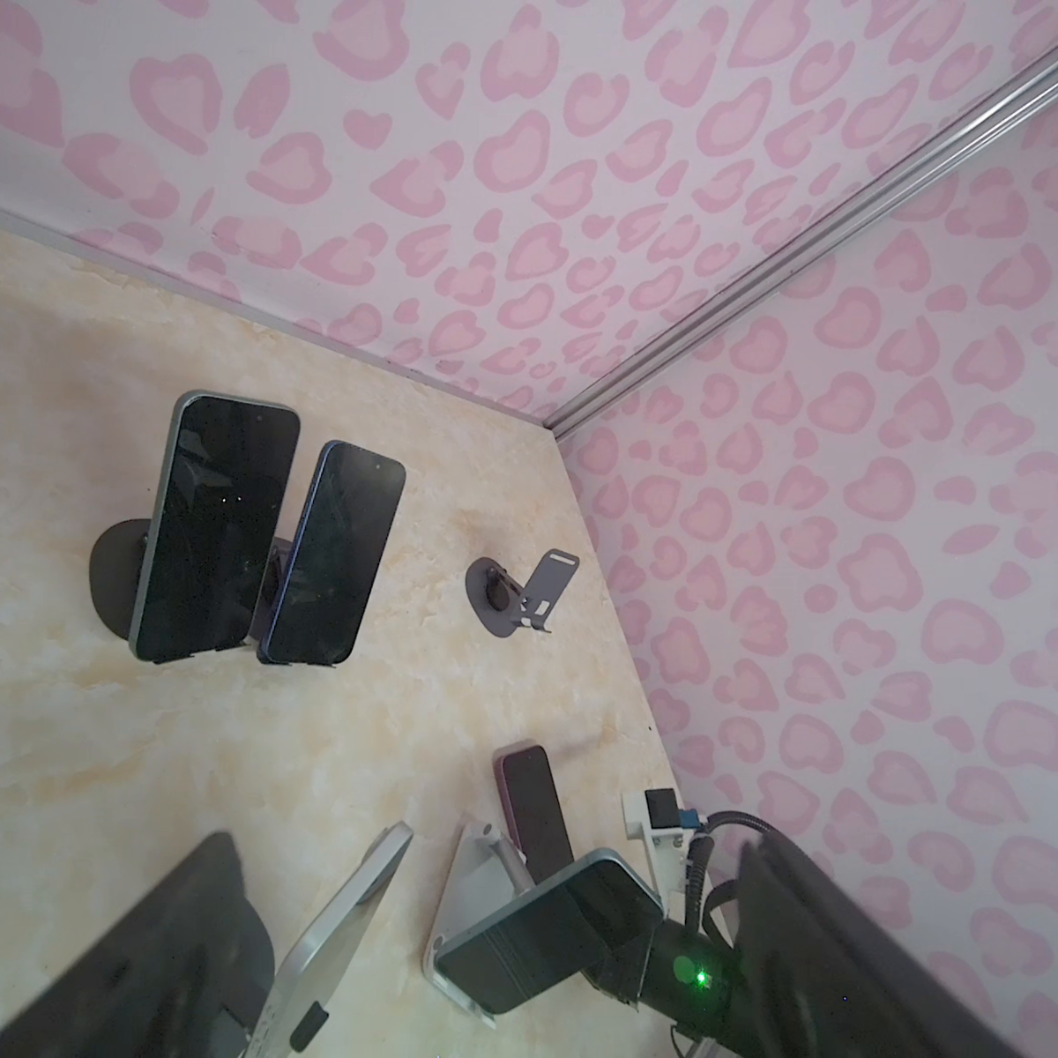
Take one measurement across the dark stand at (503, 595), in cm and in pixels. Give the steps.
True span ≈ 9.8 cm
Edge pixels: (469, 600), (563, 589)
Span in pixels = √((563 - 469)² + (600 - 589)²) = 95 px
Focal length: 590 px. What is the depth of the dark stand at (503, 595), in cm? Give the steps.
Depth = focal length × true span / span in pixels = 590 × 9.8 / 95 = 60.9 cm
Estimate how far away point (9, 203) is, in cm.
42.6
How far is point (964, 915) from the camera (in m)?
0.637
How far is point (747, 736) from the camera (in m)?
0.787
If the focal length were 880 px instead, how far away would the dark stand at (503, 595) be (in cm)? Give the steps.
Depth = focal length × true span / span in pixels = 880 × 9.8 / 95 = 90.8 cm
